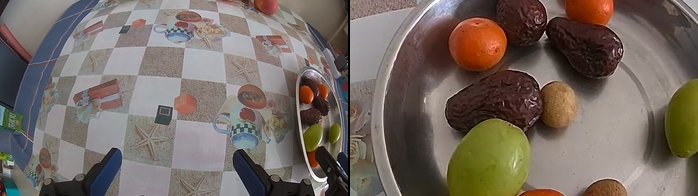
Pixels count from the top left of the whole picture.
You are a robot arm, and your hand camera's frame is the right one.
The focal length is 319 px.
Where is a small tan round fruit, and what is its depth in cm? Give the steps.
Position in the image: (558, 104)
Opposite edges: (558, 129), (559, 81)
Apparent span = √((559 − 558)² + (129 − 81)²) = 48 px
Physical span ≈ 2.8 cm
Distance = focal length × physical span / apparent span = 319 × 2.8 / 48 = 18.6 cm
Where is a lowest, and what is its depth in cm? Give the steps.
Position in the image: (493, 100)
Opposite edges: (447, 102), (542, 99)
Apparent span = √((542 − 447)² + (102 − 99)²) = 95 px
Physical span ≈ 5.5 cm
Distance = focal length × physical span / apparent span = 319 × 5.5 / 95 = 18.5 cm
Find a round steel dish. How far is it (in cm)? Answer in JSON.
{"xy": [685, 23], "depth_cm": 19.3}
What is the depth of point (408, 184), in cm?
15.9
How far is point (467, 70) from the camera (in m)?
0.21
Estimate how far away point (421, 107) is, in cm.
19.5
